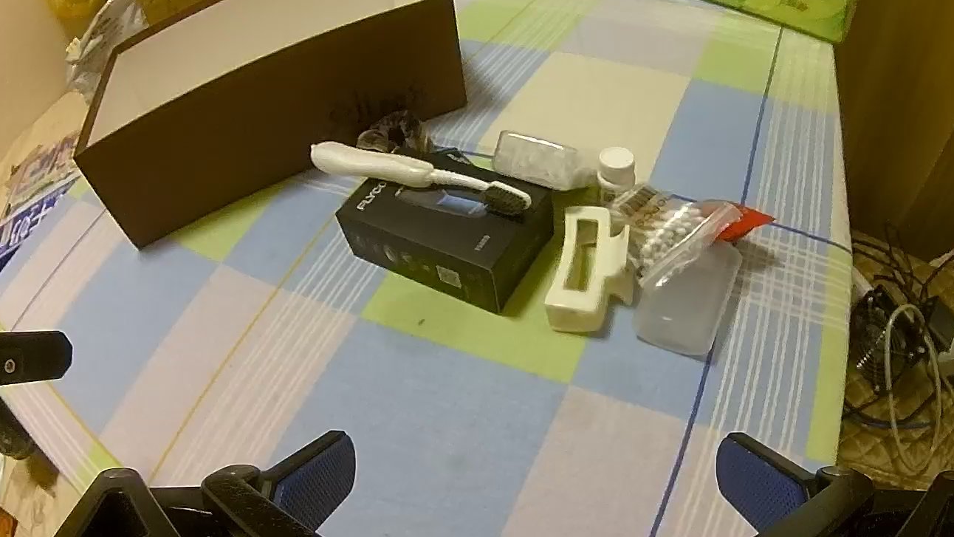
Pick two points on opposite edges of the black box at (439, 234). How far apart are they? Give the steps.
Actual size: about 9.1 cm
Endpoints: (420, 282), (469, 163)
Apparent size = sqrt((469 - 420)^2 + (282 - 163)^2) = 129 px
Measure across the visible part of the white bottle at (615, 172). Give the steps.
Actual size: about 3.4 cm
Endpoints: (614, 147), (617, 194)
Apparent size = sqrt((617 - 614)^2 + (194 - 147)^2) = 47 px
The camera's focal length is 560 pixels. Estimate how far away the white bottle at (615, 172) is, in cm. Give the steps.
Depth = focal length * actual size / apparent size = 560 * 3.4 / 47 = 40.5 cm
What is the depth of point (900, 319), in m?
0.57
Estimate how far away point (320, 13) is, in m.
0.57
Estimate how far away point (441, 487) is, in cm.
29.8
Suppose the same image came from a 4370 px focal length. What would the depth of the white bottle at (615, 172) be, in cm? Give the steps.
Depth = focal length * actual size / apparent size = 4370 * 3.4 / 47 = 316.1 cm
